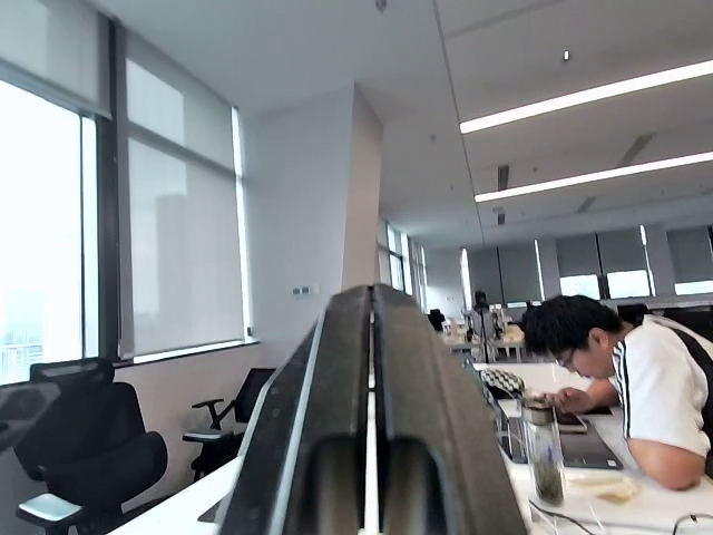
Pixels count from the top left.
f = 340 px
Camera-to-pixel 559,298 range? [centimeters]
103.4 cm.
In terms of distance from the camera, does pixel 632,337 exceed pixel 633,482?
Yes.
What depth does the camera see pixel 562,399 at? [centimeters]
112.5 cm.
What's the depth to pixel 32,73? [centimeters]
155.2 cm.
